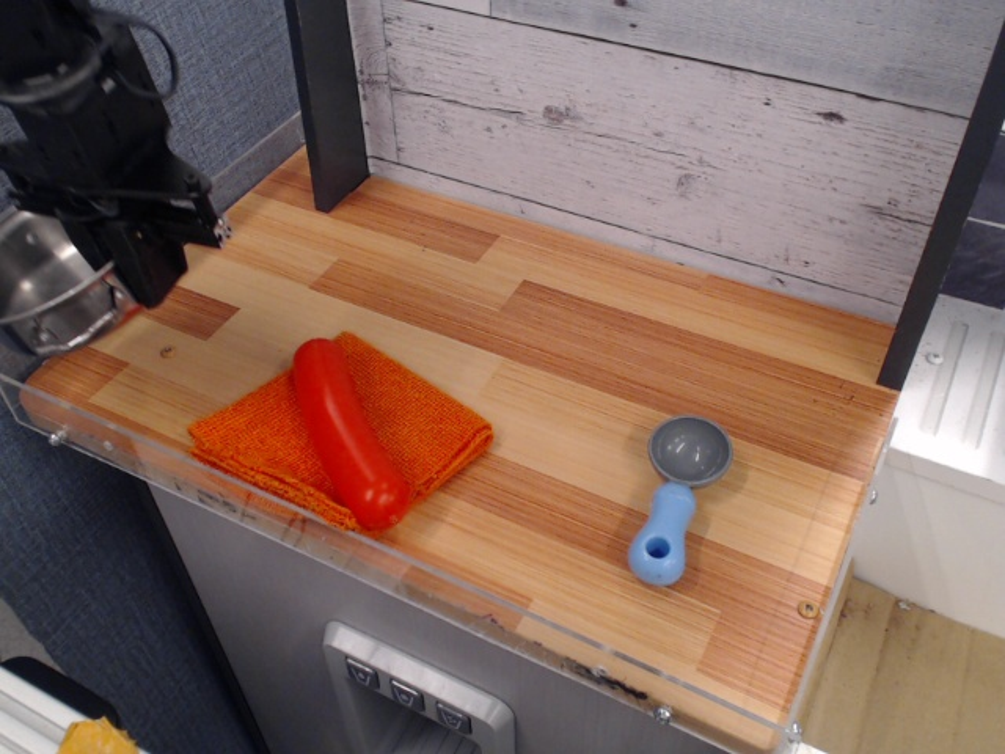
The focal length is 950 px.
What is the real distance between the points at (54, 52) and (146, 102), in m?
0.050
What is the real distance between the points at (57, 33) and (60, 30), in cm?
0.2
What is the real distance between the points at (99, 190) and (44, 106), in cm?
4.2
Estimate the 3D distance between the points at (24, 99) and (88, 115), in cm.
2.4
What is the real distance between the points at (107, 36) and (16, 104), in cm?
4.3
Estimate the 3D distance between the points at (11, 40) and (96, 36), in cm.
3.6
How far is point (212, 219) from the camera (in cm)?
36.8
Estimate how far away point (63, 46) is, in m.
0.320
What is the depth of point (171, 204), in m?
0.377
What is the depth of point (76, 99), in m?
0.334
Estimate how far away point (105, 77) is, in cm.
34.5
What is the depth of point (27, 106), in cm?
32.3
